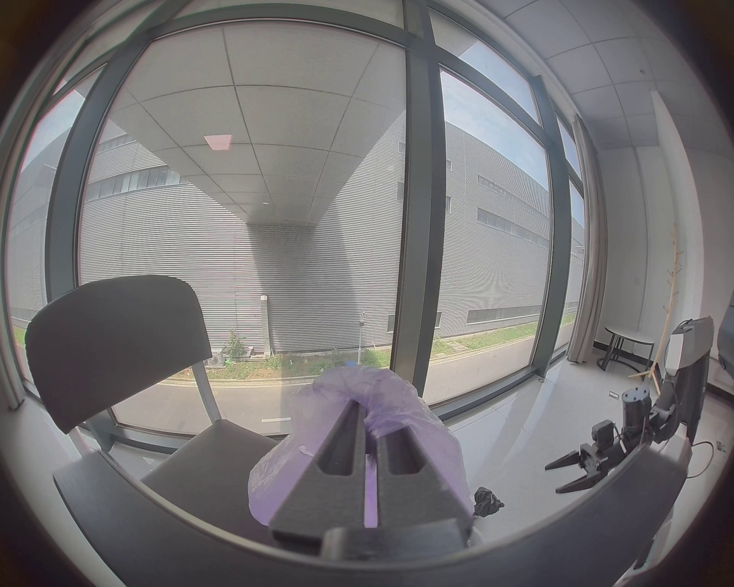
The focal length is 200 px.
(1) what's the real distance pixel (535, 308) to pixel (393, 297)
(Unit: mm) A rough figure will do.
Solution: About 1271 mm.
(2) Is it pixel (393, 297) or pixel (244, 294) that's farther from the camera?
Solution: Pixel (393, 297).
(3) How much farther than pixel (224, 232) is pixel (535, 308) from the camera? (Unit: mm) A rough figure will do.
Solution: About 661 mm.
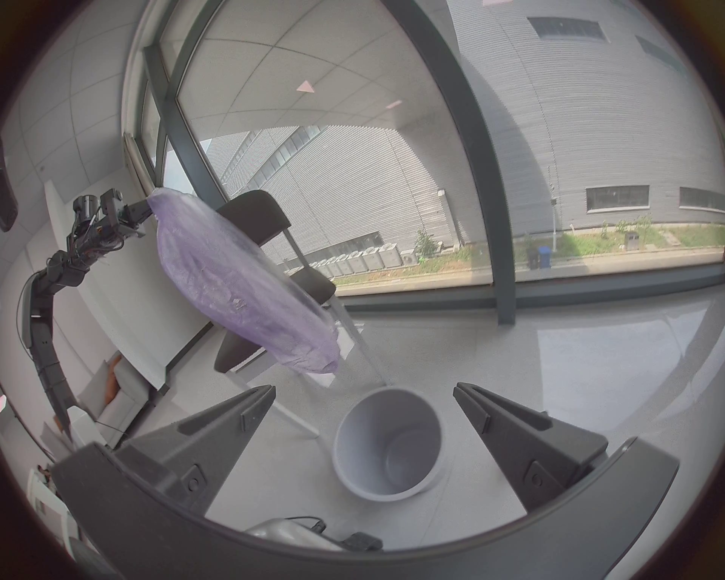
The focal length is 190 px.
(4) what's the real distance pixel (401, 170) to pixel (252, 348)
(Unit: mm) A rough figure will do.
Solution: About 696 mm.
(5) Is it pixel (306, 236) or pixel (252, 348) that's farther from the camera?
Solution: Pixel (306, 236).
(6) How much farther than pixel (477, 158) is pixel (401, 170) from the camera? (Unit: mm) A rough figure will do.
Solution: About 236 mm.
